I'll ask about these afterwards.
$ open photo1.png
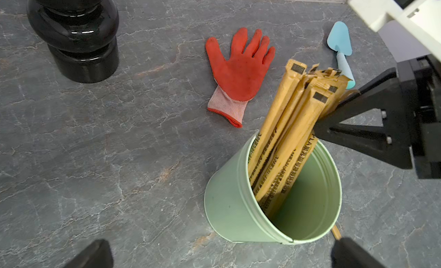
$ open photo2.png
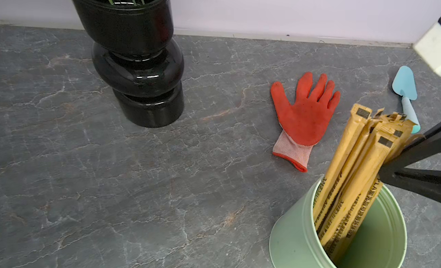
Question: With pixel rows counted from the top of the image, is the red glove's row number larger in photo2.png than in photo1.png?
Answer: yes

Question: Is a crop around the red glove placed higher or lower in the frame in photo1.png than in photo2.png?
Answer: higher

